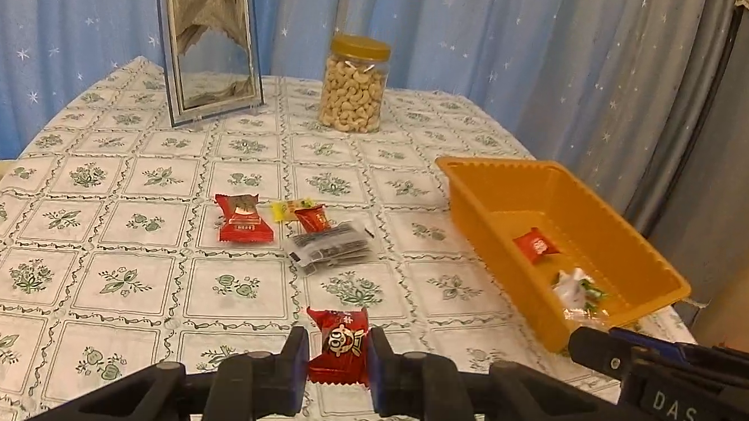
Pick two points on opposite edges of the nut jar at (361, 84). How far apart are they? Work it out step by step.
True span ≈ 9.3 cm
Endpoints: (323, 78), (383, 89)
Span in pixels = √((383 - 323)² + (89 - 78)²) = 61 px
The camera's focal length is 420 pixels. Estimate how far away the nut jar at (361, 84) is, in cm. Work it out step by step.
Depth = focal length × true span / span in pixels = 420 × 9.3 / 61 = 64.0 cm
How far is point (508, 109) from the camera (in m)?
1.057
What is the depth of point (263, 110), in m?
0.661
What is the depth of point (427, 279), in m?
0.393
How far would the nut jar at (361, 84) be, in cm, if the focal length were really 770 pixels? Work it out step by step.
Depth = focal length × true span / span in pixels = 770 × 9.3 / 61 = 117.4 cm
